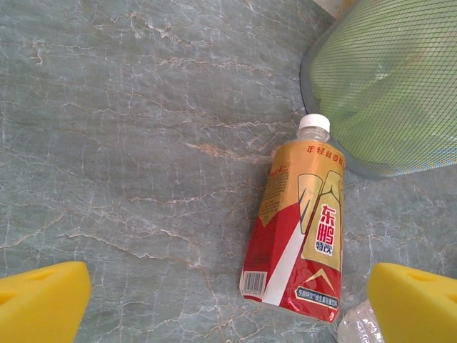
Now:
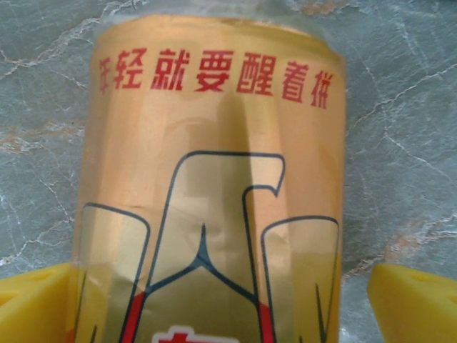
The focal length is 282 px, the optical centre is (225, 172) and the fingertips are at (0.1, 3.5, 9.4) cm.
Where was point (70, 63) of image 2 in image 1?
[240, 132]
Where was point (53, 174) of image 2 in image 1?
[224, 170]
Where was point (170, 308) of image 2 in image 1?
[324, 199]
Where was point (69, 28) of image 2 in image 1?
[242, 121]
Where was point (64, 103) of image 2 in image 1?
[235, 145]
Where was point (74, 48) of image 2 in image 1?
[243, 129]
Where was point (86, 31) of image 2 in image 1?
[248, 125]
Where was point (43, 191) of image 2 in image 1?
[218, 175]
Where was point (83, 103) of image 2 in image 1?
[242, 149]
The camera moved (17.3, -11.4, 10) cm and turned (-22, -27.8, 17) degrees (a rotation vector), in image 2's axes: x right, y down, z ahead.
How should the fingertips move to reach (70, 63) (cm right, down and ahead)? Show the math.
Match in image 1: (240, 132)
Lens distortion: small
Corrected for the turn = (240, 132) rotated by (22, 27.8, -17) degrees = (371, -39)
Parallax in x = 371 - 70 = 301 px
Pixels from centre = 371 - 225 = 146 px
Depth = (focal length * move right - pixels from centre * move ahead) / parallax = (282 * 17.3 - 146 * 10) / 301 = (4878.6 - 1460) / 301 = 3418.6 / 301 = 11.4 cm
Right of the camera = (x - centre x) * depth / focal length = (70 - 225) * 11.4 / 282 = -6.3 cm
Down from the camera = (y - centre y) * depth / focal length = (63 - 172) * 11.4 / 282 = -4.4 cm
From the fingertips = (right, down, depth) - fingertips = (-6.3, -4.4, 11.4) - (0.1, 3.5, 9.4) = (-6.4, -7.9, 2.0) cm
Between the fingers? no
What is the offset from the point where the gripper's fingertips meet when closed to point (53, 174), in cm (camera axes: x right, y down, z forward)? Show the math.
Match in image 1: (224, 170)
Lens distortion: small
Corrected for the turn = (224, 170) rotated by (22, 27.8, -17) degrees = (359, 24)
Parallax in x = 359 - 53 = 306 px
Pixels from centre = 359 - 225 = 134 px
Depth = (focal length * move right - pixels from centre * move ahead) / parallax = (282 * 17.3 - 134 * 10) / 306 = (4878.6 - 1340) / 306 = 3538.6 / 306 = 11.6 cm
Right of the camera = (x - centre x) * depth / focal length = (53 - 225) * 11.6 / 282 = -7.1 cm
Down from the camera = (y - centre y) * depth / focal length = (174 - 172) * 11.6 / 282 = 0.1 cm
From the fingertips = (right, down, depth) - fingertips = (-7.1, 0.1, 11.6) - (0.1, 3.5, 9.4) = (-7.2, -3.4, 2.2) cm
Between the fingers? no
